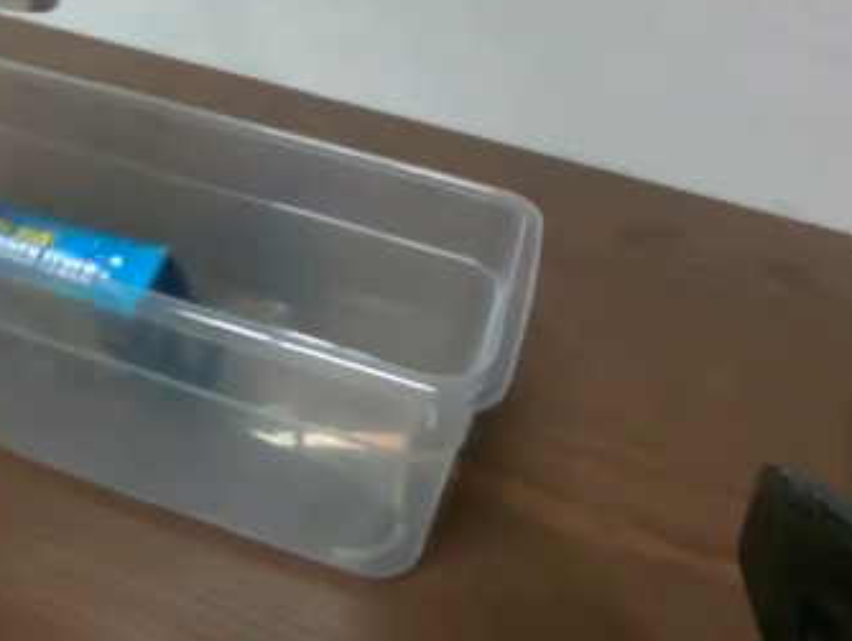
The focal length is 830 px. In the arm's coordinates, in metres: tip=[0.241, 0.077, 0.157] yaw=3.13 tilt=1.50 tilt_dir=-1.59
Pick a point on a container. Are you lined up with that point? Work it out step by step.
Container: at (264, 404)
Spot straight below the gripper: below the image
Error right in the image ≈ -0.013 m
Error up in the image ≈ 0.119 m
Image right, in the arm's axes = (cos(yaw), sin(yaw)) = (cos(3.13), sin(3.13)) = (-1.000, 0.012)
Image up, in the arm's axes = (-sin(yaw), cos(yaw)) = (-0.012, -1.000)
Move = error right · image right + error up · image up = -0.013 · (-1.000, 0.012) + 0.119 · (-0.012, -1.000) = (0.012, -0.119) m
Goal = tip + move = (0.241, 0.077) + (0.012, -0.119) = (0.253, -0.042) m
Length of the move = √(0.012² + (-0.119)²) = 0.120 m
Lined up (within 0.02 m)? 0.120 ≥ 0.02, so no
